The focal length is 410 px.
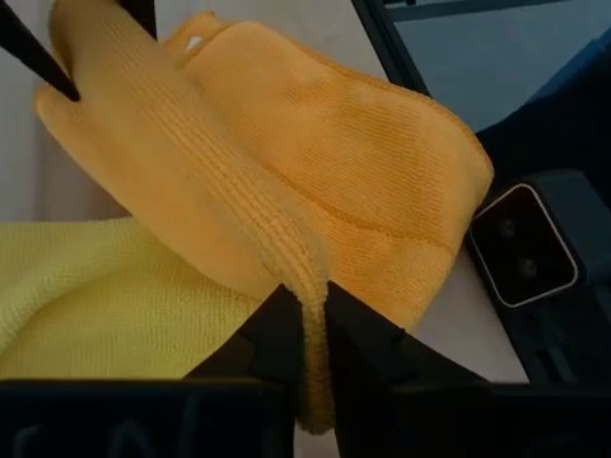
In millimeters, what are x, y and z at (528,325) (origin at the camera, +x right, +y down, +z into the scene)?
(98, 42, 187)

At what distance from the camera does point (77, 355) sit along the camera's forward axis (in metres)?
0.150

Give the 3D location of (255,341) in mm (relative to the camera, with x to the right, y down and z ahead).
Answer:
(-9, 19, 70)

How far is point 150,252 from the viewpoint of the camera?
16.4cm

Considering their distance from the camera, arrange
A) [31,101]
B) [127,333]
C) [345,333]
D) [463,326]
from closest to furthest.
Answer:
[345,333]
[127,333]
[463,326]
[31,101]

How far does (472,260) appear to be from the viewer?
20.4 cm

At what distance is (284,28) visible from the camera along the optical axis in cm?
25.9

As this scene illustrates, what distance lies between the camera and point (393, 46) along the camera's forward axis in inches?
10.30

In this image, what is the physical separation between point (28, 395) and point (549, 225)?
0.167m

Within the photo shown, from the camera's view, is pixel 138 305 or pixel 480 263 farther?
pixel 480 263

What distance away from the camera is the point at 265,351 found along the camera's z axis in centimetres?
6.7

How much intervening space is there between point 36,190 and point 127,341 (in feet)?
0.321

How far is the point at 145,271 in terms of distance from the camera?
16.2 centimetres

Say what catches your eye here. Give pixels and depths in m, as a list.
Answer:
- orange towel (304, 295): 0.097 m

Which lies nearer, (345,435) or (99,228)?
(345,435)

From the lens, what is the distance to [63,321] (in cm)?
15.3

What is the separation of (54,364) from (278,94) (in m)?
0.159

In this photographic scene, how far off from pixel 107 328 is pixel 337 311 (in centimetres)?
10.9
